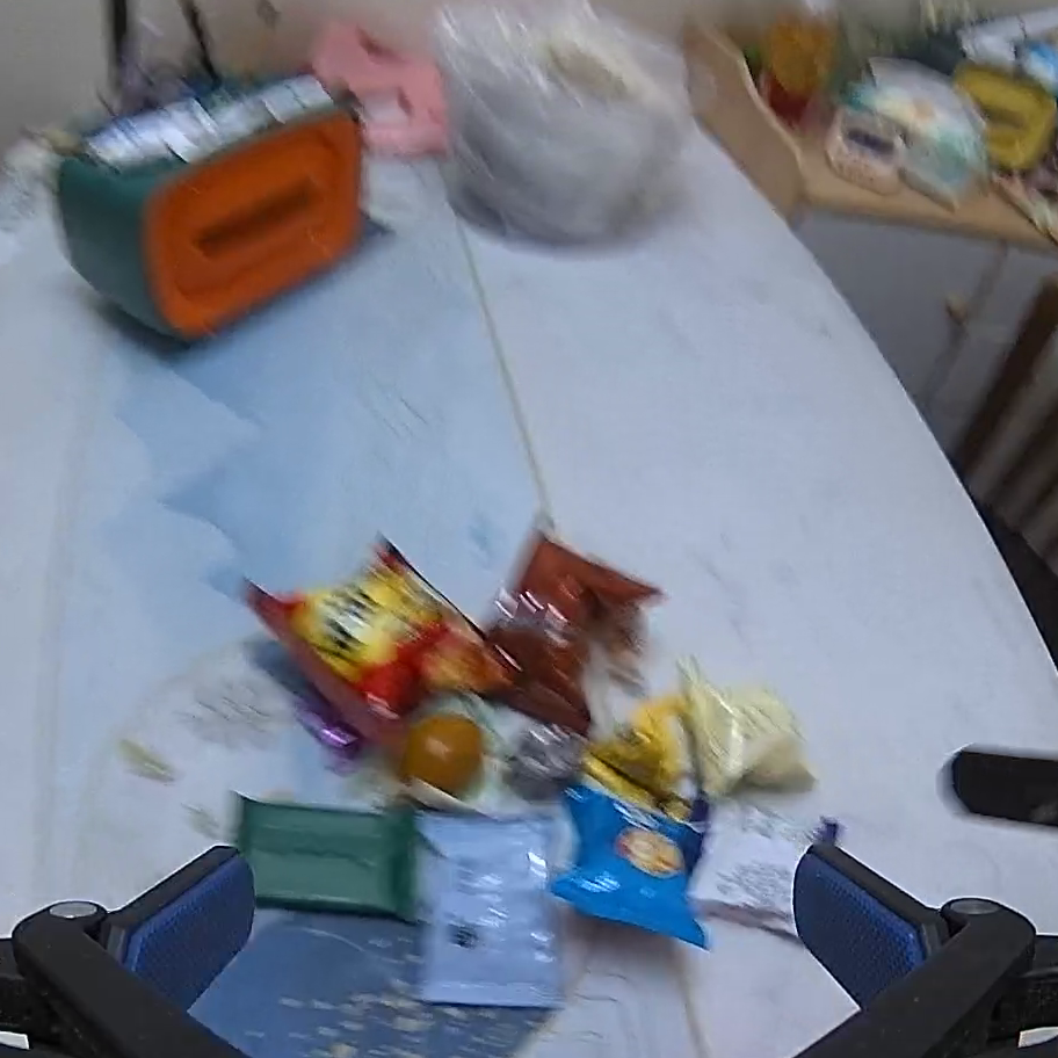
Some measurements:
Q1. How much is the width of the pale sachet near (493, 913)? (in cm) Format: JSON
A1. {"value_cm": 6.0}

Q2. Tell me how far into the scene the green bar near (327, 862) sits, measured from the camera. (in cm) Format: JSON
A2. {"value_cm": 37.9}

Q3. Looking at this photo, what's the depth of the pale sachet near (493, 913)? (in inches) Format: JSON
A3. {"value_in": 14.6}

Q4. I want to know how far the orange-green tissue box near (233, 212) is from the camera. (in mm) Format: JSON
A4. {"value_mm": 497}

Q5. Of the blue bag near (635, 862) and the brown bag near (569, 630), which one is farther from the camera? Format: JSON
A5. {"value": "brown bag"}

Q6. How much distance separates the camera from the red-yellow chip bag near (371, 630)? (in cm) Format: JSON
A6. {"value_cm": 38.2}

